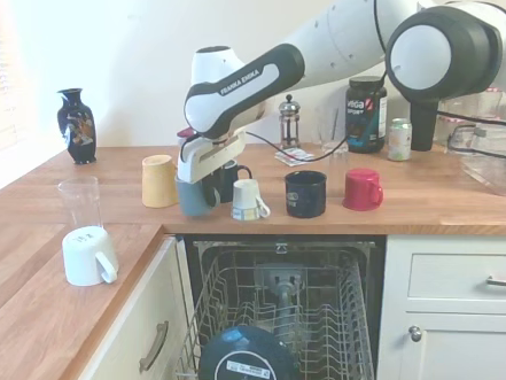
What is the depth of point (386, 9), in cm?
56.6
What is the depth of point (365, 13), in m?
0.582
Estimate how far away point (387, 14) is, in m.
0.568
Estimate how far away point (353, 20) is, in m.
0.594
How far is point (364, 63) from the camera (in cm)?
63.5
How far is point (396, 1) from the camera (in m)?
0.558
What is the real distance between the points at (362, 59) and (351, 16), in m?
0.060
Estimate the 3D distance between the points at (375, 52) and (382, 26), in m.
0.039
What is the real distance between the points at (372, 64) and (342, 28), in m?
0.073
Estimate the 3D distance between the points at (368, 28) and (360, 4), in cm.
3.3
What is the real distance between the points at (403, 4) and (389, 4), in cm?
1.6
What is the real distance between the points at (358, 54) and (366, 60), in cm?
1.6
